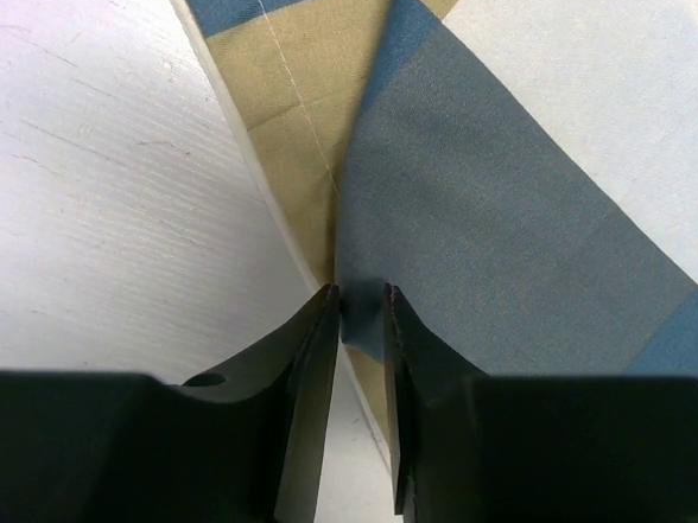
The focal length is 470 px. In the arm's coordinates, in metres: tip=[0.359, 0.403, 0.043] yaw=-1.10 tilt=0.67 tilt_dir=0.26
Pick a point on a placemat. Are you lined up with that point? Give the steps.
Placemat: pixel (524, 191)
Where the gripper would land, going straight down: (354, 280)
Error right in the image ≈ 0.062 m
Error up in the image ≈ 0.031 m
Image right, in the arm's axes = (cos(yaw), sin(yaw)) = (cos(-1.10), sin(-1.10)) = (0.454, -0.891)
Image up, in the arm's axes = (-sin(yaw), cos(yaw)) = (0.891, 0.454)
Move = error right × image right + error up × image up = 0.062 × (0.454, -0.891) + 0.031 × (0.891, 0.454) = (0.056, -0.041) m
New position = tip + move = (0.359, 0.403) + (0.056, -0.041) = (0.415, 0.362) m
Distance to move = √(0.056² + (-0.041)²) = 0.069 m
Lined up (within 0.02 m)? 0.069 ≥ 0.02, so no
